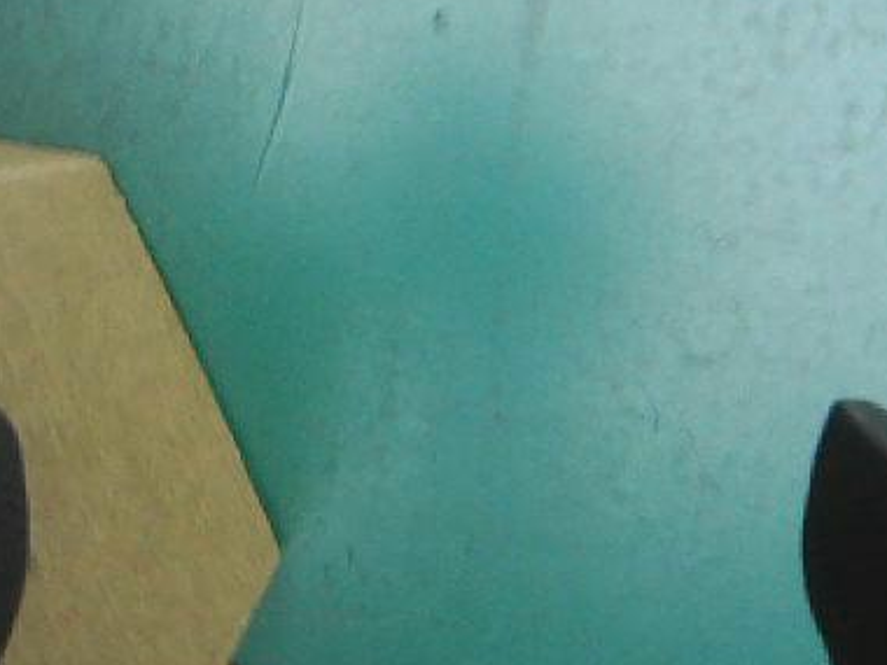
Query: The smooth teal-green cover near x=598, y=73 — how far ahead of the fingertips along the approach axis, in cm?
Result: 14.4 centimeters
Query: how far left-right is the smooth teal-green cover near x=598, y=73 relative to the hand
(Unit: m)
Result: 0.043 meters to the right
